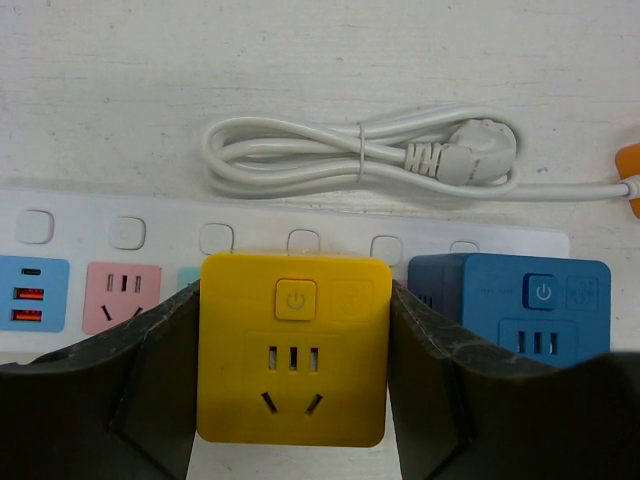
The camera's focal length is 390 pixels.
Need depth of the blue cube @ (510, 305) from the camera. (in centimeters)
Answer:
approx. 14.1 cm
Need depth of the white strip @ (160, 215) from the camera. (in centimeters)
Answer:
approx. 17.8 cm
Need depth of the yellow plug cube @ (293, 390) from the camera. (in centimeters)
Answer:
approx. 11.9 cm
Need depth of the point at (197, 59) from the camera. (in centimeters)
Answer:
approx. 22.3 cm
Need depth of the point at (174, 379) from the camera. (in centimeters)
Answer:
approx. 10.3 cm
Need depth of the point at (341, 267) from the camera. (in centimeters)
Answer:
approx. 11.9 cm
